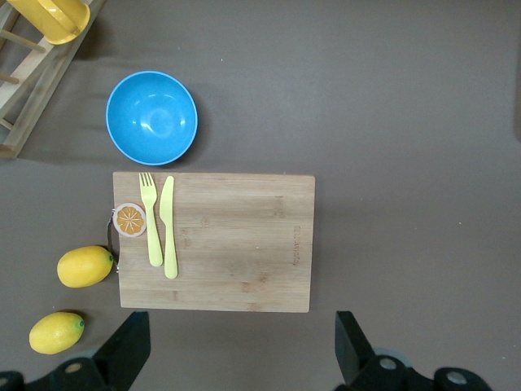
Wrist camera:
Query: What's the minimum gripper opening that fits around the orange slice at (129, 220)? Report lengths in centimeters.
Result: 5.5cm.
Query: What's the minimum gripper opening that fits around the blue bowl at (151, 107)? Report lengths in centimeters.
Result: 13.3cm.
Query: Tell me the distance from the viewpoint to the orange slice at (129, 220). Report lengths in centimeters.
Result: 51.9cm.
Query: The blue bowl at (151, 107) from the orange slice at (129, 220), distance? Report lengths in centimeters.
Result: 18.6cm.
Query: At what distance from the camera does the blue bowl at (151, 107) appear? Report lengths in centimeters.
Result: 49.3cm.
